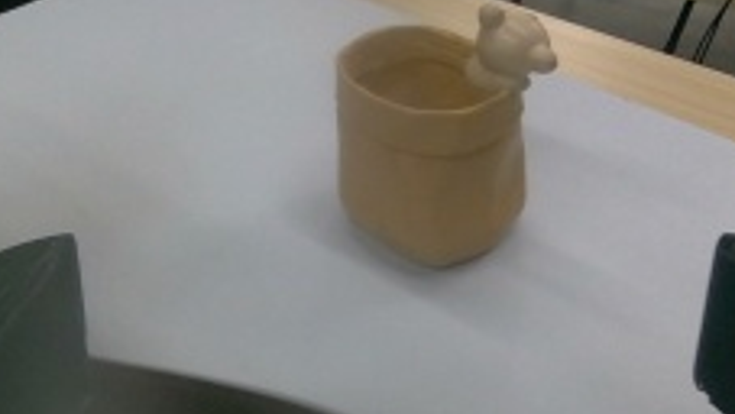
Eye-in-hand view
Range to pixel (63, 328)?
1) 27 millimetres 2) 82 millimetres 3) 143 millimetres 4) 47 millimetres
2
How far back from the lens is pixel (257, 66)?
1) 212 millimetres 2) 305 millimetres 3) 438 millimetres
3
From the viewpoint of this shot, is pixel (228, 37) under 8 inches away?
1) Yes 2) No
2
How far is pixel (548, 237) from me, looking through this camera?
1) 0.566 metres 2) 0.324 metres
2
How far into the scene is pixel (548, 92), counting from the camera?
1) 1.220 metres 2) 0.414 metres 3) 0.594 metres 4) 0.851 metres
2
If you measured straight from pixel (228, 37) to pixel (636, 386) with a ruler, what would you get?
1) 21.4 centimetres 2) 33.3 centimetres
2
